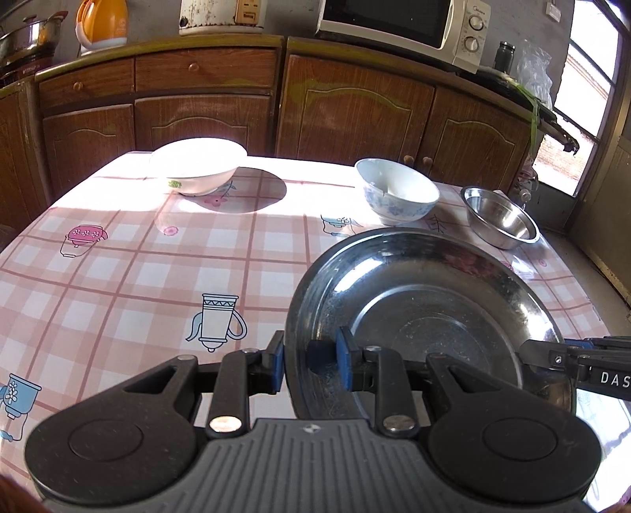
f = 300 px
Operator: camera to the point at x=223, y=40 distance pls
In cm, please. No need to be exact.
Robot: Close to 50 centimetres.
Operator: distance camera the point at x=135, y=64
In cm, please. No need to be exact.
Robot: Maybe 49 centimetres.
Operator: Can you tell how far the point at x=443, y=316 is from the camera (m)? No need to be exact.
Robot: Close to 0.19 metres.
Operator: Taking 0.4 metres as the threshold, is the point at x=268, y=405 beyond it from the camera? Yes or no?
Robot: no
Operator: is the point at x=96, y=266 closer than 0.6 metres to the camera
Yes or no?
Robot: yes
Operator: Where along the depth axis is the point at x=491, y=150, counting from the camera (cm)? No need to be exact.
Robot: The camera is 70 centimetres from the point at x=491, y=150.
